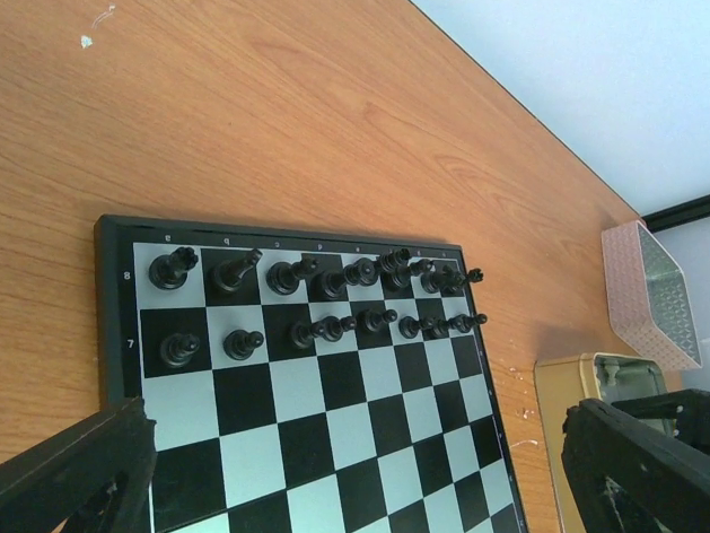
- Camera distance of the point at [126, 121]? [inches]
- Roughly 9.5 inches.
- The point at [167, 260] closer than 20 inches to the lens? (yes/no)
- Yes.
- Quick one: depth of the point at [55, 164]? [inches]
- Roughly 8.3 inches.
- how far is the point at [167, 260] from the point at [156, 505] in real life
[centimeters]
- Roughly 10.5 centimeters.
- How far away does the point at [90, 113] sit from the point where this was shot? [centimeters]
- Roughly 22.9 centimeters.
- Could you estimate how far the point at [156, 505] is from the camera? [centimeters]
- Roughly 18.2 centimeters.
